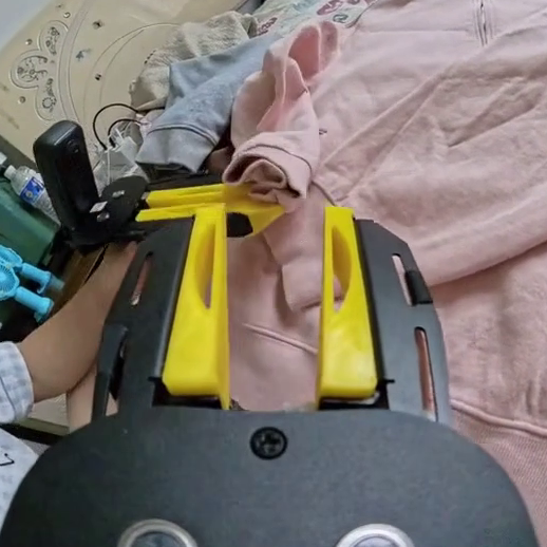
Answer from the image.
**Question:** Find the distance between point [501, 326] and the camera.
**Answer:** 0.191 m.

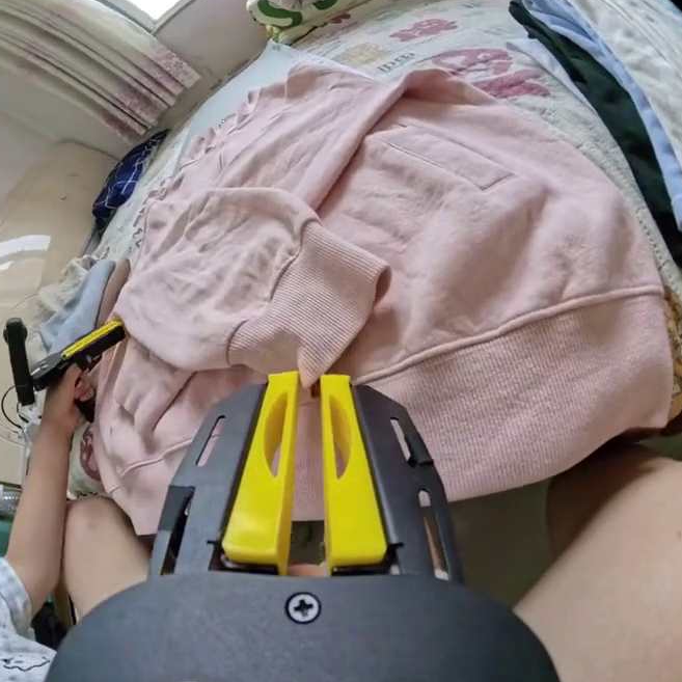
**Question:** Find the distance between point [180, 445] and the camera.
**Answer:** 0.287 m.

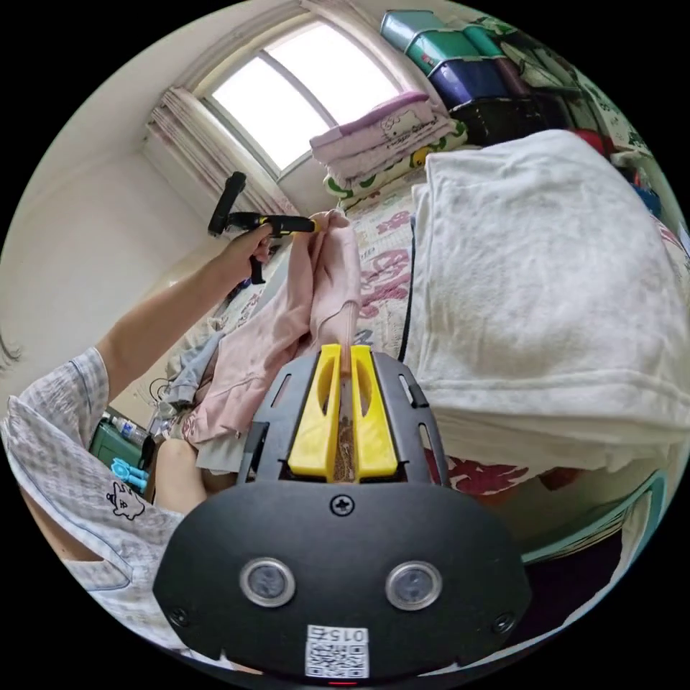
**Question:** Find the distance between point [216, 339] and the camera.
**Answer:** 1.064 m.

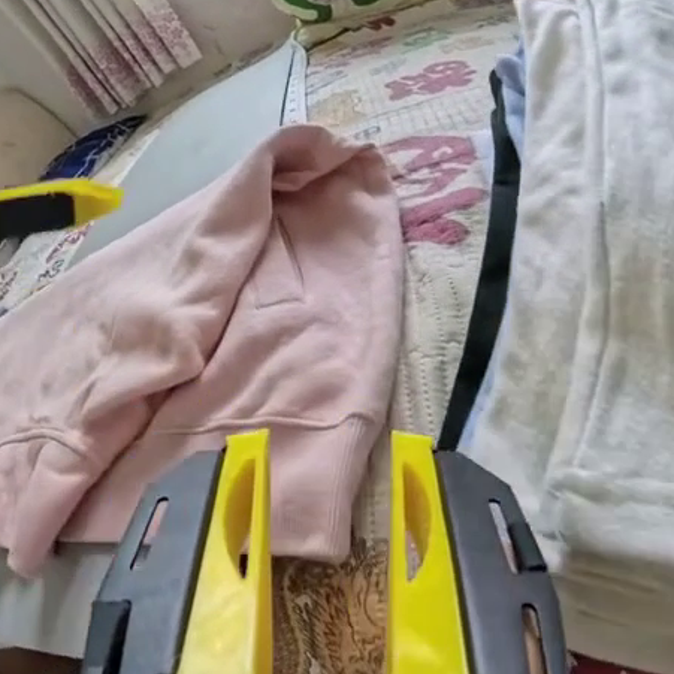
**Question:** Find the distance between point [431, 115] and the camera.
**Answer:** 0.614 m.

